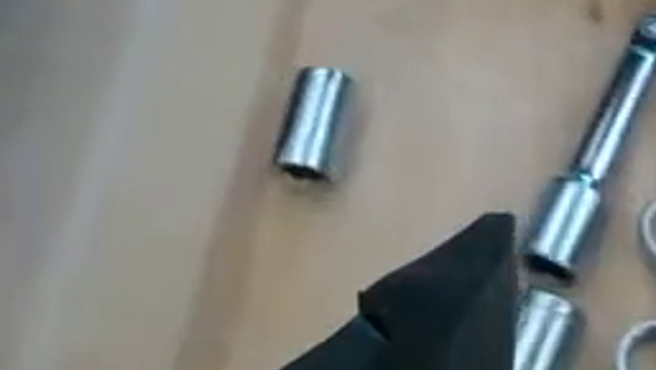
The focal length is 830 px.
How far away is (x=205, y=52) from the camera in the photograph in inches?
9.43

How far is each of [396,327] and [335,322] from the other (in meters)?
0.120

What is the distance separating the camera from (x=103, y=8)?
0.849ft

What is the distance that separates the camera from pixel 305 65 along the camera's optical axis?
227 mm

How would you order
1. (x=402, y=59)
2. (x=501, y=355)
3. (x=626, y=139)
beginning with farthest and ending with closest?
(x=402, y=59)
(x=626, y=139)
(x=501, y=355)

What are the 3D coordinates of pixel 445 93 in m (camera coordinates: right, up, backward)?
(0.030, 0.023, -0.209)

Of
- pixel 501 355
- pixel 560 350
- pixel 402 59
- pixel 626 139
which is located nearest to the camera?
pixel 501 355

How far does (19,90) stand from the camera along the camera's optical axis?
25.4cm

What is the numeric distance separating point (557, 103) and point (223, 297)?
3.62 inches

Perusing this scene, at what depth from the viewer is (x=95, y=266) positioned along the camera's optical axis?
0.724 feet

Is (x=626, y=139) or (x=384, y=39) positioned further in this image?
(x=384, y=39)

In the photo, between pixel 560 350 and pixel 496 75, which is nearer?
pixel 560 350

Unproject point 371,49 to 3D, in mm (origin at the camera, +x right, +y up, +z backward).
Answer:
(12, 36, -222)

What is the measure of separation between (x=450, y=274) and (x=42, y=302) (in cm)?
15.8

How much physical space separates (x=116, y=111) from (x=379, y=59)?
0.240 ft

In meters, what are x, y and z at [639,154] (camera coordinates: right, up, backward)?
(0.073, 0.007, -0.185)

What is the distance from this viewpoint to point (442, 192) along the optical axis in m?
0.198

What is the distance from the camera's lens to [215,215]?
0.708 feet

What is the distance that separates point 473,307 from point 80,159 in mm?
176

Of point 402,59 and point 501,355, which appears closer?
point 501,355

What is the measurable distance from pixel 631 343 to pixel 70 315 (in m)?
0.132

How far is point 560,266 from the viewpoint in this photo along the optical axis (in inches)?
6.60

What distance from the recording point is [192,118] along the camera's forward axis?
231 mm
